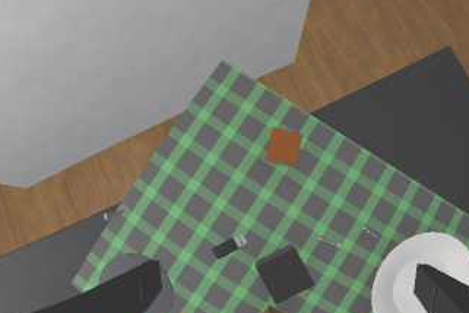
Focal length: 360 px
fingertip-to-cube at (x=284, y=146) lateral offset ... 0.006 meters left
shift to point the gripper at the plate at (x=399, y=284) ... 0.136 meters right / 0.153 meters down
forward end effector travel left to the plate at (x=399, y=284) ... 0.275 meters
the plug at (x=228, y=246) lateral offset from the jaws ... 0.070 meters left
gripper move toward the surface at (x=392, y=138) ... 0.132 meters right / 0.026 meters up / 0.332 meters forward
